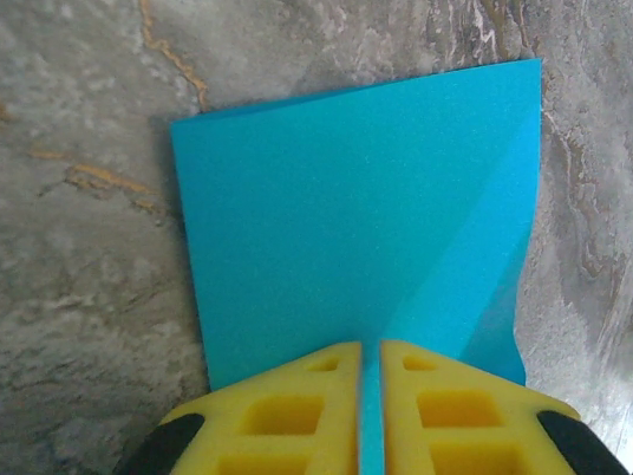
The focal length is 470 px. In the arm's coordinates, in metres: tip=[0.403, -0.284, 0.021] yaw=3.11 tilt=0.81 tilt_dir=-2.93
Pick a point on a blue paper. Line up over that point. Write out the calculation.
Blue paper: at (364, 214)
Going straight down, the gripper lands at: (355, 359)
Offset right in the image ≈ 0.001 m
Offset up in the image ≈ 0.032 m
Image right, in the arm's axes = (cos(yaw), sin(yaw)) = (cos(3.11), sin(3.11)) = (-1.000, 0.032)
Image up, in the arm's axes = (-sin(yaw), cos(yaw)) = (-0.032, -1.000)
Move = offset right * image right + offset up * image up = 0.001 * (-1.000, 0.032) + 0.032 * (-0.032, -1.000) = (-0.002, -0.032) m
New position = tip + move = (0.403, -0.284) + (-0.002, -0.032) = (0.401, -0.316) m
Length of the move = sqrt((-0.002)^2 + (-0.032)^2) = 0.032 m
Lined up already (within 0.02 m)? 0.032 >= 0.02, so no
